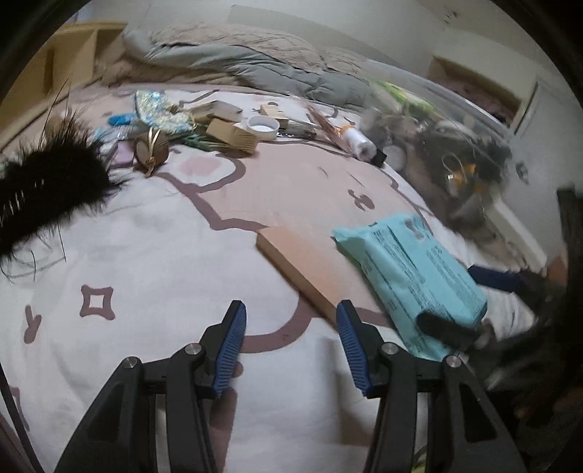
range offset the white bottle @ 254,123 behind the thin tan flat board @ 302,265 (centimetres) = 15.7
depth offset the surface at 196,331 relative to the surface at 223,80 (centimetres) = -47.8
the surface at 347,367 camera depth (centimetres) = 11.3
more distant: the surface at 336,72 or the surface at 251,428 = surface at 336,72
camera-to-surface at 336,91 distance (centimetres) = 69.4
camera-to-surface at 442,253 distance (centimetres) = 16.5
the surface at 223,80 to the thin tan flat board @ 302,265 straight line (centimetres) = 77.5
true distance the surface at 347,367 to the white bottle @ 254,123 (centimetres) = 33.6
